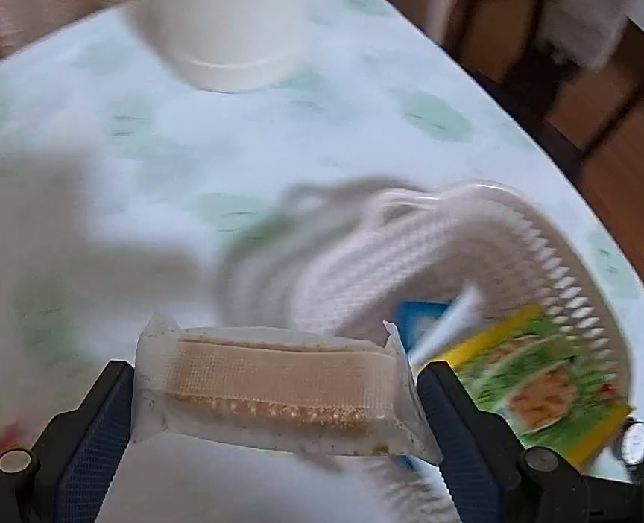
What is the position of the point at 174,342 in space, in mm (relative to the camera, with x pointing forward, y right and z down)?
(112, -38, 21)

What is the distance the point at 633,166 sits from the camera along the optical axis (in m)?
1.367

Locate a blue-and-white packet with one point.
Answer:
[423, 327]

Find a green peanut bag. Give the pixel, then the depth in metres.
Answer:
[543, 390], 0.207 metres

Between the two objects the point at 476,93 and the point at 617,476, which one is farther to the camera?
the point at 476,93

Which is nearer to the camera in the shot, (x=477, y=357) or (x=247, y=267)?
(x=477, y=357)

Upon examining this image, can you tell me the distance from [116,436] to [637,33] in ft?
7.653

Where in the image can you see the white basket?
[528,241]

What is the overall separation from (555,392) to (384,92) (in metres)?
0.264

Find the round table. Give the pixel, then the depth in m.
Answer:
[103, 159], 0.308 m

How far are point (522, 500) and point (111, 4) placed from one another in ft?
3.041

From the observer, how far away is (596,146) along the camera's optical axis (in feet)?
2.414

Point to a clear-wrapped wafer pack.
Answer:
(282,394)

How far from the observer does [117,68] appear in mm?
345

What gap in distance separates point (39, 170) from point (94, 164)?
0.048 meters

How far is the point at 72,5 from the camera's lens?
71.3cm

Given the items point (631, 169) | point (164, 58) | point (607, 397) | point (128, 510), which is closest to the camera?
point (607, 397)

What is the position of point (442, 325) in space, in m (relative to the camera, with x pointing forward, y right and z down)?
(0.228, 0.062, 0.033)

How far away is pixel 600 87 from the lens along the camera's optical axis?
152.3cm

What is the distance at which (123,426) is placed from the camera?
9.7 centimetres

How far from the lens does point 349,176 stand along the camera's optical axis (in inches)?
12.62

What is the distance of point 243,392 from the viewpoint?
102 millimetres
